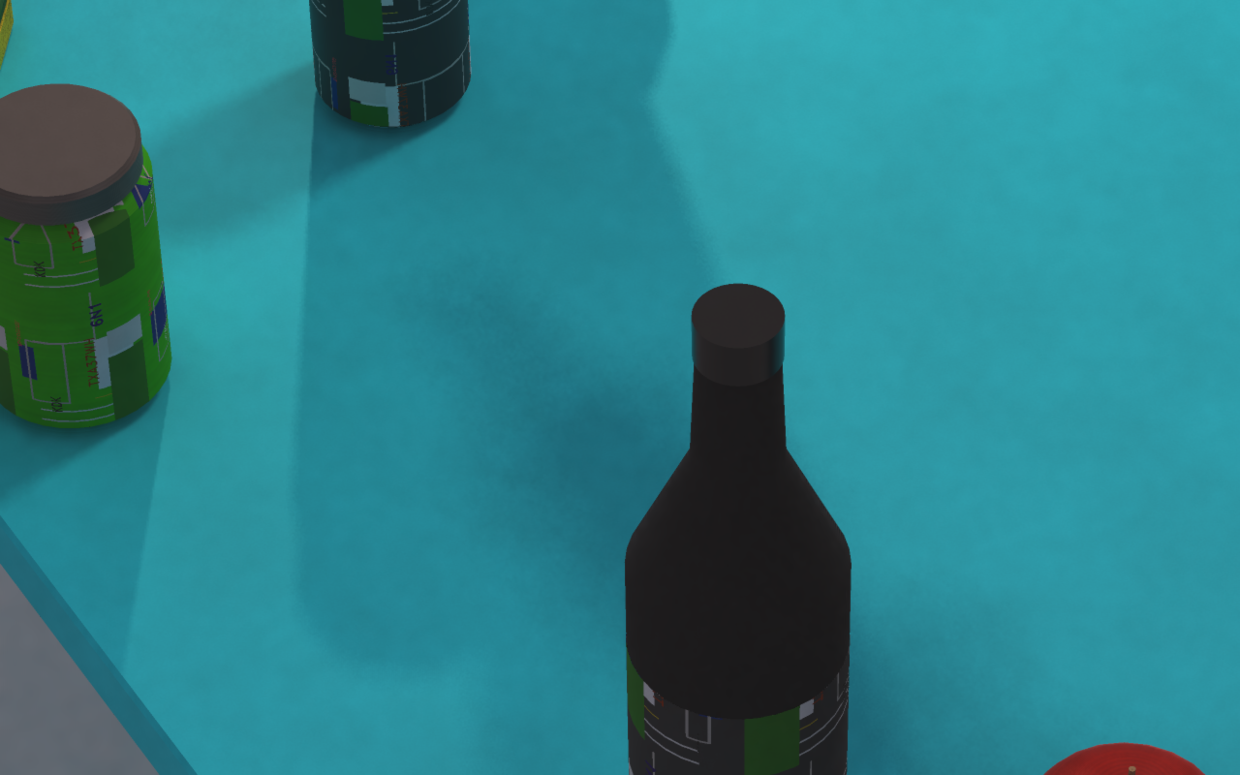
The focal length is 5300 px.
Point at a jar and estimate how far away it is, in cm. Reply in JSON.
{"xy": [77, 260], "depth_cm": 202.0}
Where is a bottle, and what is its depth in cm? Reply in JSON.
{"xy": [737, 576], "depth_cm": 174.1}
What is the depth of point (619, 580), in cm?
202.8
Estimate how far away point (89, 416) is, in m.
2.078
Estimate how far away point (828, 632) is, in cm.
176.7
